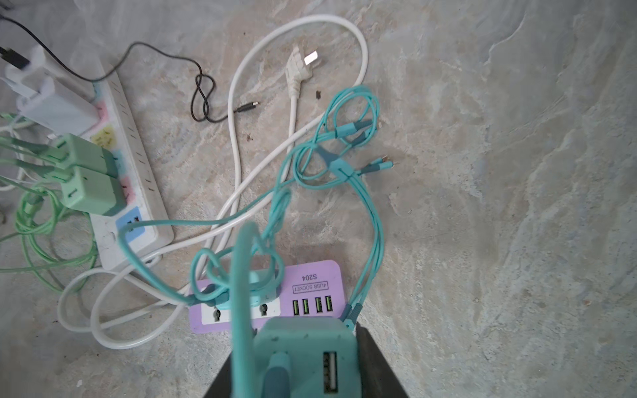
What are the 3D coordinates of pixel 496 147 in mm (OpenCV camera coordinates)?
(195, -64, 230)

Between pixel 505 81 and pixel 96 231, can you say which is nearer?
pixel 505 81

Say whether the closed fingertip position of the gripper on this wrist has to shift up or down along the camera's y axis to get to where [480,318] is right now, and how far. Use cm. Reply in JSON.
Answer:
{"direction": "down", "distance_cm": 3.9}

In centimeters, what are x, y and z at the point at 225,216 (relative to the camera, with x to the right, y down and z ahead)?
(-10.0, 0.2, 27.6)

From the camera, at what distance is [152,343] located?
0.871 feet

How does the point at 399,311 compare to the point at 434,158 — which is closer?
the point at 399,311

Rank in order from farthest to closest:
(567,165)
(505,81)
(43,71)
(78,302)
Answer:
(78,302), (43,71), (505,81), (567,165)

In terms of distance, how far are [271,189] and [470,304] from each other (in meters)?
0.226

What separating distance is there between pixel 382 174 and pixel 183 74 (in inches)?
12.62

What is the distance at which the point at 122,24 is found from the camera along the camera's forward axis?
15.00 inches

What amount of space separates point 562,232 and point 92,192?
18.26 inches

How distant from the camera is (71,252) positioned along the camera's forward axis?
314mm

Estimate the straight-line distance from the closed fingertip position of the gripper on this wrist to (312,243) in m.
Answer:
0.156

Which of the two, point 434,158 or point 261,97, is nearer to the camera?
point 434,158

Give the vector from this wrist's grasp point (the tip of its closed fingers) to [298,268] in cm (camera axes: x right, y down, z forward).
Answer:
(-0.7, -0.2, 12.2)

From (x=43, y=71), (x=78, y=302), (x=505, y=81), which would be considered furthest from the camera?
(x=78, y=302)

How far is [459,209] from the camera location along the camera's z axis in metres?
0.226

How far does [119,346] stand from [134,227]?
110 millimetres

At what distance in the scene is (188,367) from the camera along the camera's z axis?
251 mm

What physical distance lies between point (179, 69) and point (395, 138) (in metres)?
0.326

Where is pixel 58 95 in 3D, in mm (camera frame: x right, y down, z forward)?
(-290, -132, 263)

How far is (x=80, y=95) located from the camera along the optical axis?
29.9cm

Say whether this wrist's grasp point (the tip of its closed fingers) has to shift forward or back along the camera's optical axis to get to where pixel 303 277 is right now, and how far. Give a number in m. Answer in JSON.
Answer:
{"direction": "forward", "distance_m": 0.120}

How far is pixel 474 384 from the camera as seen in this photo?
197mm

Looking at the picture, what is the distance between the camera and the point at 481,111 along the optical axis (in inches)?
9.42

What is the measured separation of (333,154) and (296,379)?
0.215m

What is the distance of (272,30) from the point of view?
316 millimetres
